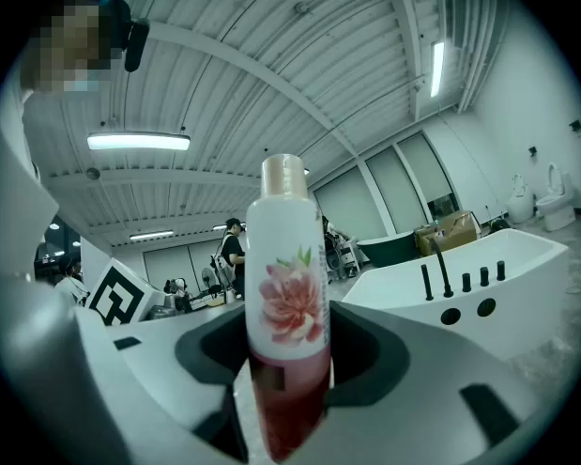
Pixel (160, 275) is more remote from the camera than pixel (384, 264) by 96 cm.
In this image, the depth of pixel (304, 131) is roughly 236 cm.
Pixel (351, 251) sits 345 cm from the camera.
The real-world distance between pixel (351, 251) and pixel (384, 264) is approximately 87 cm.
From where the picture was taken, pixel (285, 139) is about 242 cm away.
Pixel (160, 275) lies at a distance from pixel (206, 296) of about 185 cm.
